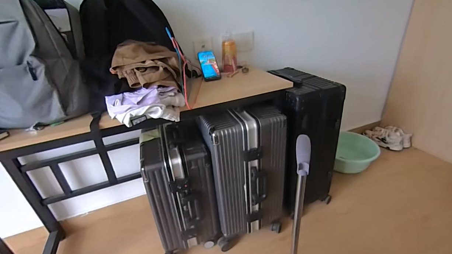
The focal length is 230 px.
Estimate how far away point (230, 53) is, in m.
1.008
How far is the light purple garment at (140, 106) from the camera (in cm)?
69.8
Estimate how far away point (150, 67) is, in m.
0.694
